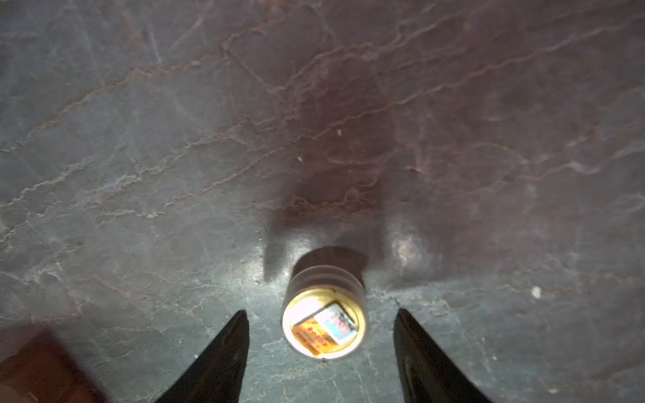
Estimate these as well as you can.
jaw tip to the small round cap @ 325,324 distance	0.6 cm
